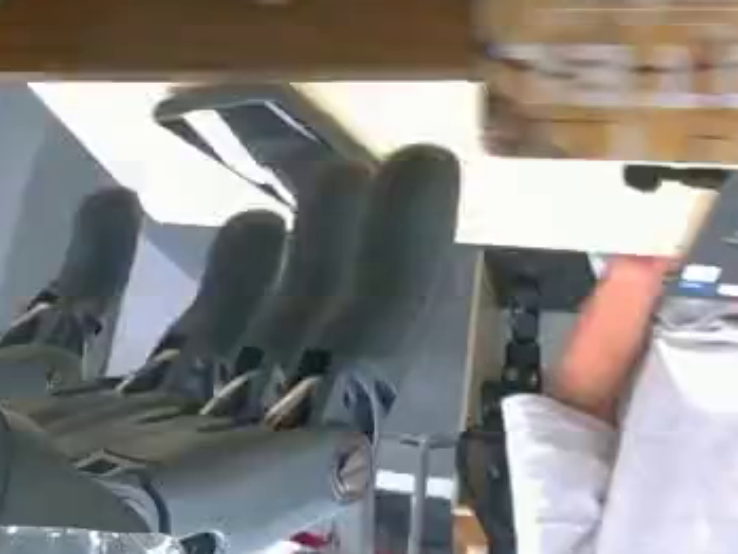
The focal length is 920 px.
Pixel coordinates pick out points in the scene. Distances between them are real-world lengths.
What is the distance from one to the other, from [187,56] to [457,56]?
0.043 metres

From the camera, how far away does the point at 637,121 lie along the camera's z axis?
12.8 cm

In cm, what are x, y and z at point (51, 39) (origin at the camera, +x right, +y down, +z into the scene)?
(-5.3, -4.0, 14.7)

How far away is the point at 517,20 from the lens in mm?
132

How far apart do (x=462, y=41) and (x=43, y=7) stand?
71 mm

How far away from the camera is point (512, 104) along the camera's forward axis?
132 mm

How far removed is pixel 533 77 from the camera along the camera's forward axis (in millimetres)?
131

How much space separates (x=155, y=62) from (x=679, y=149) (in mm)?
80

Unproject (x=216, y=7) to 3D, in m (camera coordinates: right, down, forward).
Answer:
(-0.025, -0.044, 0.145)

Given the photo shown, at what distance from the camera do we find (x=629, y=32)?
0.129m

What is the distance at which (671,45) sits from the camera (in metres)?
0.127

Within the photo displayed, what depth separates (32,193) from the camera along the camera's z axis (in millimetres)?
1303

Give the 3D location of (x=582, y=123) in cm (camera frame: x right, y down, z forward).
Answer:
(3.0, -2.2, 13.0)

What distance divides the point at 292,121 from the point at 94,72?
301 millimetres

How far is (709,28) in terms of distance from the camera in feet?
0.414

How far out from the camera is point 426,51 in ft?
0.451
